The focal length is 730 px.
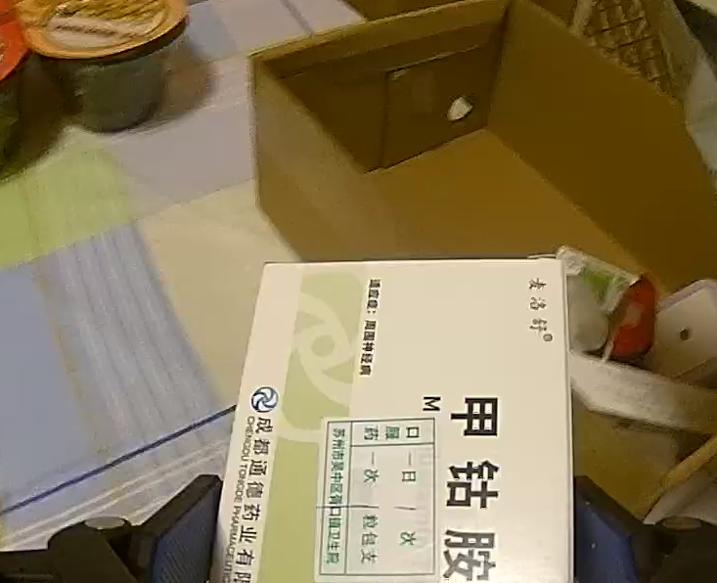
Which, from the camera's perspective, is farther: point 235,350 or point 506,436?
point 235,350

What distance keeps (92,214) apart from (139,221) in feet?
0.125

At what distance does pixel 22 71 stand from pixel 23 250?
0.458 ft

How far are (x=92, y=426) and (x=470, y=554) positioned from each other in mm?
324

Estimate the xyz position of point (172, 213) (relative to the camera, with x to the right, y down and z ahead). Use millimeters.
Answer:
(-134, -56, 513)

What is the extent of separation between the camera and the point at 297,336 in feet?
0.516

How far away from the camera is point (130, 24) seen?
20.54 inches

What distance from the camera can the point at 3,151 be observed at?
524 millimetres

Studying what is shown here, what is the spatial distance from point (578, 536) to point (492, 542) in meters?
0.017

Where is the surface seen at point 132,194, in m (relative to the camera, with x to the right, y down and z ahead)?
(-0.169, -0.073, 0.526)

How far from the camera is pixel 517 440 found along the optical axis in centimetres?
13.7

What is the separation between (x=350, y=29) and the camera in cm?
44.8

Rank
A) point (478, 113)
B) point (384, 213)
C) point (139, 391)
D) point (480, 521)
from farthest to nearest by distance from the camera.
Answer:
point (478, 113)
point (139, 391)
point (384, 213)
point (480, 521)

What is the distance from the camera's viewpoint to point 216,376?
428 millimetres

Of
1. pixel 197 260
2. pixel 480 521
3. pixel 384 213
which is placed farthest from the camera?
pixel 197 260

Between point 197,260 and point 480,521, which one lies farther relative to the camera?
point 197,260

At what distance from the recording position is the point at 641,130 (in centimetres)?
45.3

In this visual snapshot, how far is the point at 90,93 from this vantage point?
0.525 meters

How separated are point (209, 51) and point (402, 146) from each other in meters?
0.239

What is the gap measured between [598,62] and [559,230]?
129 millimetres

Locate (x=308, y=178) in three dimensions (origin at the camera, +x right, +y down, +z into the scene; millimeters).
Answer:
(-29, -65, 415)

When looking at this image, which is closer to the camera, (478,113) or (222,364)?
(222,364)

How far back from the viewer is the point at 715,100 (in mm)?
178
